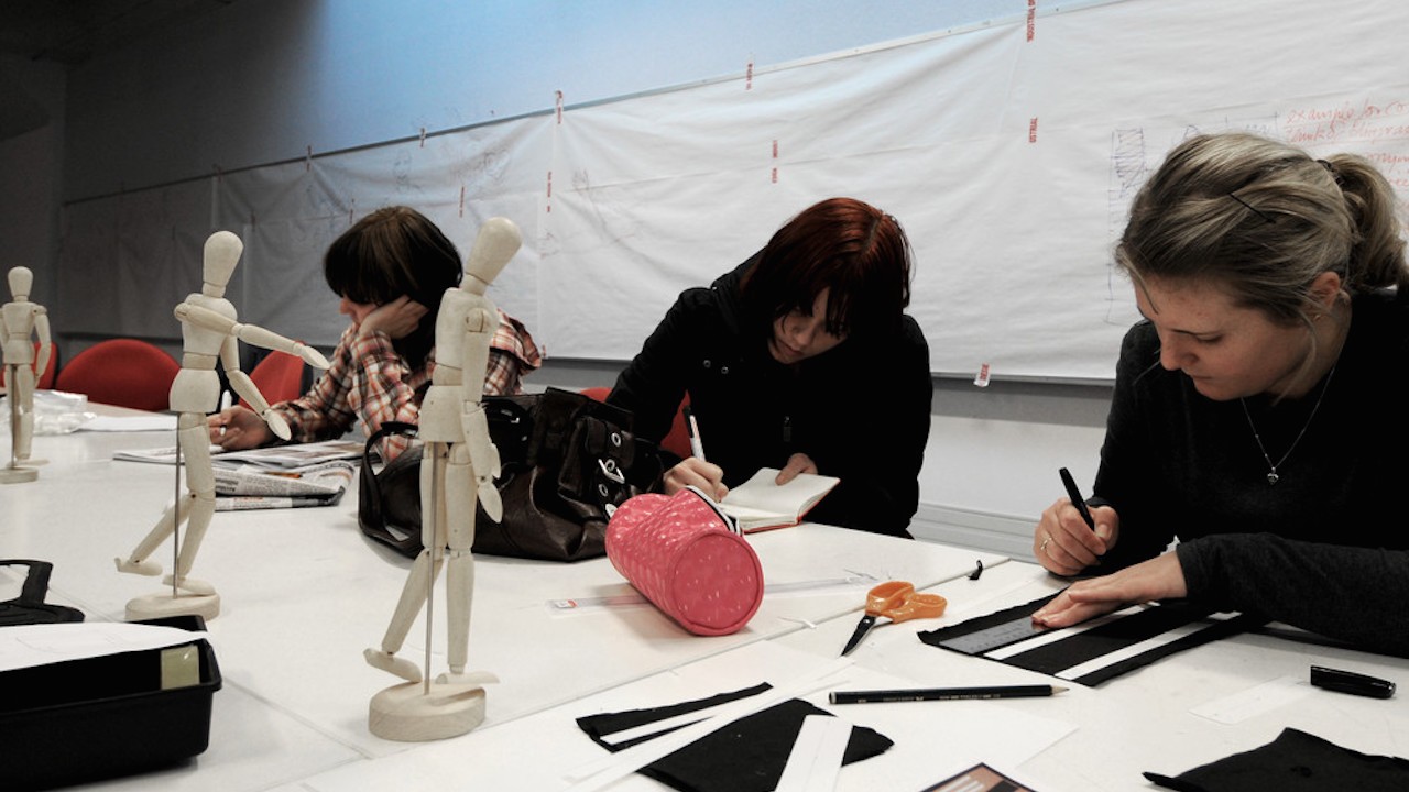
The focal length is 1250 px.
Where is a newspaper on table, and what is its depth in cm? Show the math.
Pixel: (273, 474)
Opposite edges: (113, 457), (352, 474)
Size in pixels = sqrt((352 - 113)^2 + (474 - 457)^2) = 240 px
True size ≈ 27.8 cm
Depth = focal length * true size / size in pixels = 1250 * 27.8 / 240 = 144.8 cm
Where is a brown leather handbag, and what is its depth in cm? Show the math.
Pixel: (530, 484)
Opposite edges: (358, 506), (659, 459)
Size in pixels = sqrt((659 - 358)^2 + (506 - 459)^2) = 305 px
True size ≈ 28.8 cm
Depth = focal length * true size / size in pixels = 1250 * 28.8 / 305 = 118.0 cm
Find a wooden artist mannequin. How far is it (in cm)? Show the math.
Pixel: (448, 509)
Opposite edges: (418, 737), (487, 221)
Size in pixels = sqrt((487 - 418)^2 + (737 - 221)^2) = 521 px
True size ≈ 29.8 cm
Depth = focal length * true size / size in pixels = 1250 * 29.8 / 521 = 71.5 cm
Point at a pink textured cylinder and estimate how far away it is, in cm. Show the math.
Pixel: (687, 561)
Opposite edges: (620, 507), (753, 615)
Size in pixels = sqrt((753 - 620)^2 + (615 - 507)^2) = 171 px
True size ≈ 12.6 cm
Depth = focal length * true size / size in pixels = 1250 * 12.6 / 171 = 92.1 cm
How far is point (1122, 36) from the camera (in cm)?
202.9
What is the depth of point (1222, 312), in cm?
96.2
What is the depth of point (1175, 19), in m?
1.976
